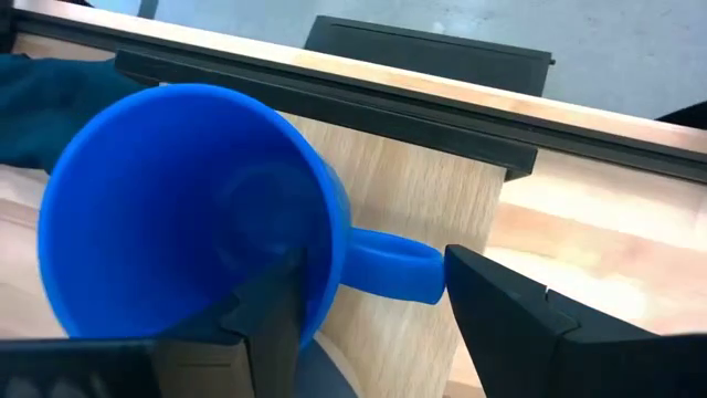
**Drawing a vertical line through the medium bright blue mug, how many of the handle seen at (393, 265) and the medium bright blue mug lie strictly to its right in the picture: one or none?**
One

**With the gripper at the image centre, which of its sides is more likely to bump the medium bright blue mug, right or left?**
Left

